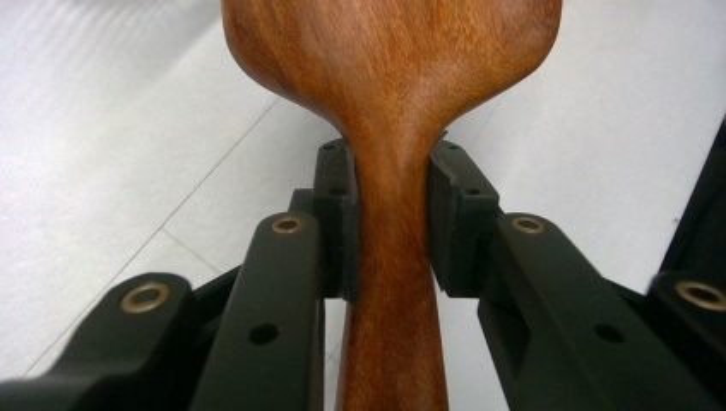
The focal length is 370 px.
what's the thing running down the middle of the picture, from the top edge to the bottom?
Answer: a brown wooden utensil
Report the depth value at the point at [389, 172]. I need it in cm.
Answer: About 9.2 cm.
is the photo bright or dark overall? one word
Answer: bright
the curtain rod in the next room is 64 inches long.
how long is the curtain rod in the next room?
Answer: the curtain rod is 64 inches long.
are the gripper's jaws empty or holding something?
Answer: holding something
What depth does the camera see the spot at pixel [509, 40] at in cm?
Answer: 8.7 cm or so.
